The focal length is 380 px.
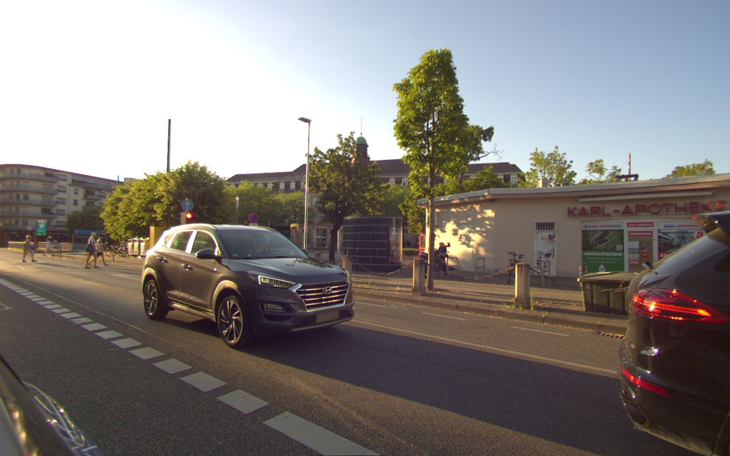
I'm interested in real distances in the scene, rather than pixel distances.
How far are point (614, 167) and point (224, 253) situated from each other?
42707 millimetres

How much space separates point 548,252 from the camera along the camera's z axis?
57.1ft

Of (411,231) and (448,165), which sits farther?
(411,231)

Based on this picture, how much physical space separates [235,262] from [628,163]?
144ft

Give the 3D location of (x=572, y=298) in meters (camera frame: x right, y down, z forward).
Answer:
(5.74, 1.87, 10.23)

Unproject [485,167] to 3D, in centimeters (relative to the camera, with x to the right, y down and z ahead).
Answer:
(973, -447, 2928)

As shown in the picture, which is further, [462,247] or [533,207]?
[462,247]

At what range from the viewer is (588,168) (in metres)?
38.2

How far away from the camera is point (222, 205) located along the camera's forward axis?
1192 inches

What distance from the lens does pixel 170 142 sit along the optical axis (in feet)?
100

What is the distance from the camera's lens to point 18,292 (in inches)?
401

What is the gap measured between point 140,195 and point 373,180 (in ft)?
69.8

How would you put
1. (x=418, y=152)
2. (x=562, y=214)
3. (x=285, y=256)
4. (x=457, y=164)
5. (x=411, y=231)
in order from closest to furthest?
(x=285, y=256)
(x=418, y=152)
(x=457, y=164)
(x=562, y=214)
(x=411, y=231)

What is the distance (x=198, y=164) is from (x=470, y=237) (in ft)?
70.2

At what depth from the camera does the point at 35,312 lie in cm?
739

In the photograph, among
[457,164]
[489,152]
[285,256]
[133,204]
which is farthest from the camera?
[133,204]

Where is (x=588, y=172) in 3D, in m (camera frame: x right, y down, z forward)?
(23.23, -5.35, 38.49)

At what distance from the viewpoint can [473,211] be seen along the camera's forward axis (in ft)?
64.5

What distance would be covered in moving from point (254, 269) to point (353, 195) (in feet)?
65.5

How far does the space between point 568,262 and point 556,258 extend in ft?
1.64

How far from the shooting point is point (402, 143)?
436 inches

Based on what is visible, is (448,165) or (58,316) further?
(448,165)

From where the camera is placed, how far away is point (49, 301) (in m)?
8.59
